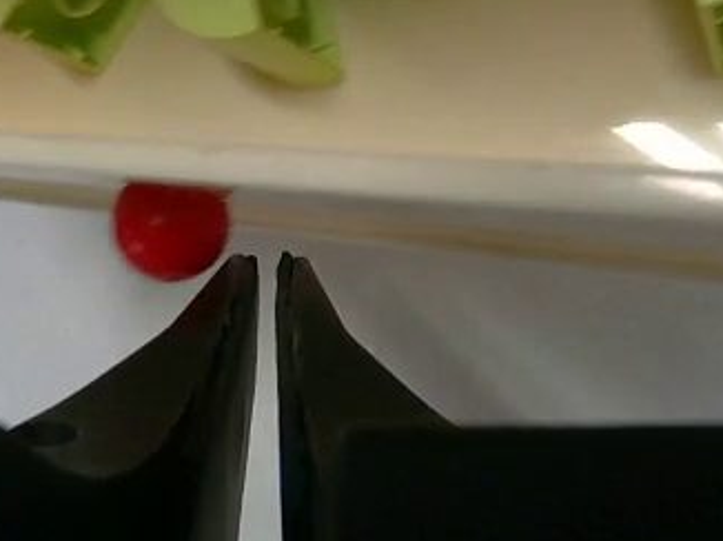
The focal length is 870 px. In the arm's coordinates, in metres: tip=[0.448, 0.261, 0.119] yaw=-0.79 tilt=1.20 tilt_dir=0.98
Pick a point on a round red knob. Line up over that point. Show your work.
Round red knob: at (174, 229)
Spot straight below the gripper: (457, 330)
Error right in the picture ~ -0.006 m
Error up in the picture ~ 0.006 m
Picture right, in the arm's axes = (cos(yaw), sin(yaw)) = (cos(-0.79), sin(-0.79)) = (0.704, -0.710)
Picture up, in the arm's axes = (-sin(yaw), cos(yaw)) = (0.710, 0.704)
Move = error right * picture right + error up * picture up = -0.006 * (0.704, -0.710) + 0.006 * (0.710, 0.704) = (0.000, 0.008) m
Target = tip + move = (0.448, 0.261) + (0.000, 0.008) = (0.448, 0.269) m
Distance to move = sqrt(0.000**2 + 0.008**2) = 0.008 m
Already lined up (within 0.02 m)? 0.008 < 0.02, so yes
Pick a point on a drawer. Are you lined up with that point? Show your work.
Drawer: at (533, 103)
Spot straight below the gripper: (457, 330)
Error right in the picture ~ 0.044 m
Error up in the picture ~ 0.029 m
Picture right, in the arm's axes = (cos(yaw), sin(yaw)) = (cos(-0.79), sin(-0.79)) = (0.704, -0.710)
Picture up, in the arm's axes = (-sin(yaw), cos(yaw)) = (0.710, 0.704)
Move = error right * picture right + error up * picture up = 0.044 * (0.704, -0.710) + 0.029 * (0.710, 0.704) = (0.052, -0.011) m
Target = tip + move = (0.448, 0.261) + (0.052, -0.011) = (0.500, 0.250) m
Distance to move = sqrt(0.052**2 + (-0.011)**2) = 0.053 m
Lined up (within 0.02 m)? 0.053 >= 0.02, so no
